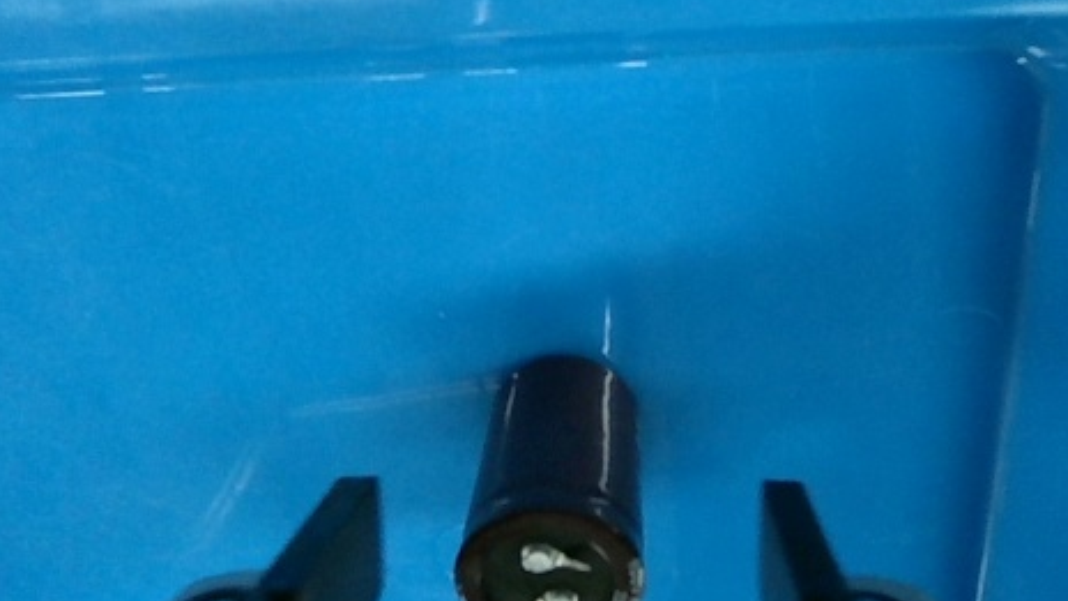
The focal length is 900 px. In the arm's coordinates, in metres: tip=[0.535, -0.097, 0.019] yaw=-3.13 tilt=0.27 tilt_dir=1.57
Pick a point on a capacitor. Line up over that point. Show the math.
Capacitor: at (553, 503)
Where the gripper would land: (568, 549)
Offset right in the image ≈ 0.000 m
Offset up in the image ≈ 0.029 m
Image right, in the arm's axes = (cos(yaw), sin(yaw)) = (cos(-3.13), sin(-3.13)) = (-1.000, -0.012)
Image up, in the arm's axes = (-sin(yaw), cos(yaw)) = (0.012, -1.000)
Move = offset right · image right + offset up · image up = 0.000 · (-1.000, -0.012) + 0.029 · (0.012, -1.000) = (0.000, -0.029) m
New position = tip + move = (0.535, -0.097) + (0.000, -0.029) = (0.535, -0.126) m
Distance to move = √(0.000² + (-0.029)²) = 0.029 m
Lined up already (within 0.02 m)? 0.029 ≥ 0.02, so no
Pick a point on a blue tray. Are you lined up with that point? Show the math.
Blue tray: at (229, 226)
Where the gripper would land: (568, 549)
Offset right in the image ≈ -0.059 m
Offset up in the image ≈ 0.060 m
Image right, in the arm's axes = (cos(yaw), sin(yaw)) = (cos(-3.13), sin(-3.13)) = (-1.000, -0.012)
Image up, in the arm's axes = (-sin(yaw), cos(yaw)) = (0.012, -1.000)
Move = offset right · image right + offset up · image up = -0.059 · (-1.000, -0.012) + 0.060 · (0.012, -1.000) = (0.060, -0.059) m
New position = tip + move = (0.535, -0.097) + (0.060, -0.059) = (0.595, -0.156) m
Distance to move = √(0.060² + (-0.059)²) = 0.084 m
Lined up (within 0.02 m)? 0.084 ≥ 0.02, so no
